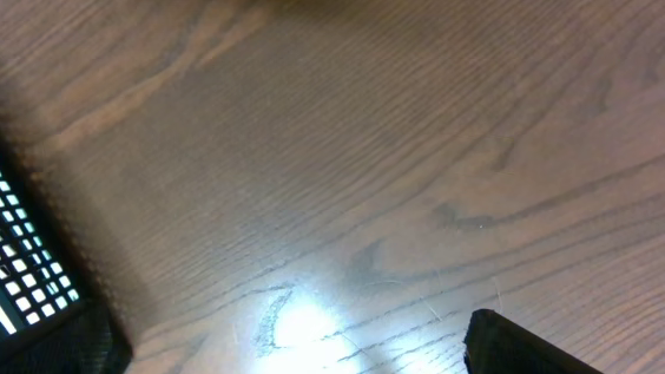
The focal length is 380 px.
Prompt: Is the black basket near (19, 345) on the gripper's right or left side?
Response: Left.

